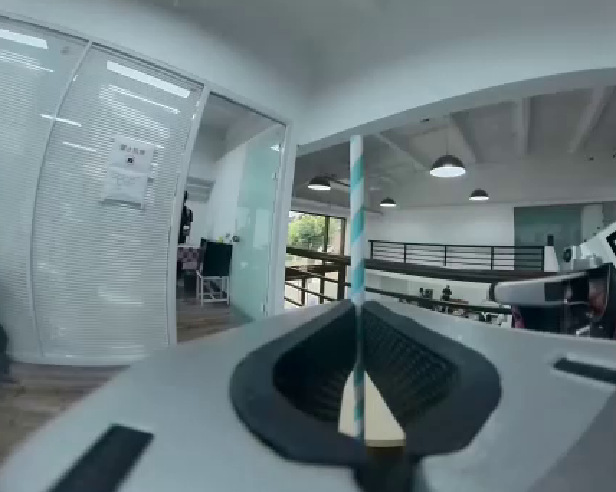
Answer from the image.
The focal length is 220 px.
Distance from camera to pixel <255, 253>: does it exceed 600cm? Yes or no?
no
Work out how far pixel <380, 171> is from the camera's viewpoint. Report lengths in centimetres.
687.7cm
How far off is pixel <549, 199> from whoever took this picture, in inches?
157.2in
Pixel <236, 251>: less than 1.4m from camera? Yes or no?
no
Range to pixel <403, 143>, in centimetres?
485.0cm
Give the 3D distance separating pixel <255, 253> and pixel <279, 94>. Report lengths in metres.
1.797m
